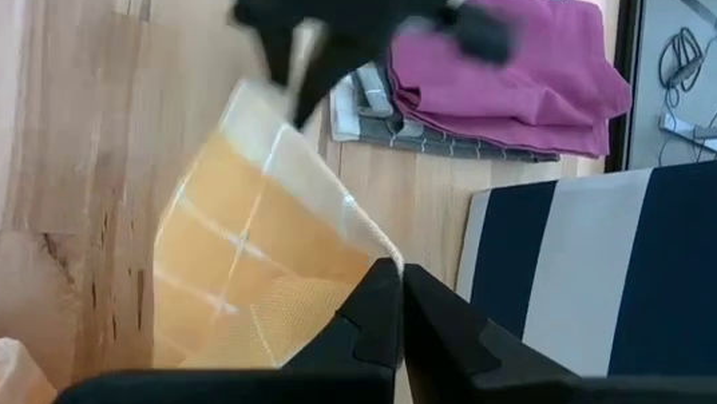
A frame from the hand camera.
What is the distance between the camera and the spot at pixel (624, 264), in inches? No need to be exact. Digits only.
9

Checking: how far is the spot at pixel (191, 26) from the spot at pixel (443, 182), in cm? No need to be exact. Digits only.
22

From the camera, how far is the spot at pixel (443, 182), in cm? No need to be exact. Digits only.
36

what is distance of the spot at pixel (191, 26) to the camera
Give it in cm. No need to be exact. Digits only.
26

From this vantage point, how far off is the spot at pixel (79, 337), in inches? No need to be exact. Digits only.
9

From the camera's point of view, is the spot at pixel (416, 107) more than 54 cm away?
No.

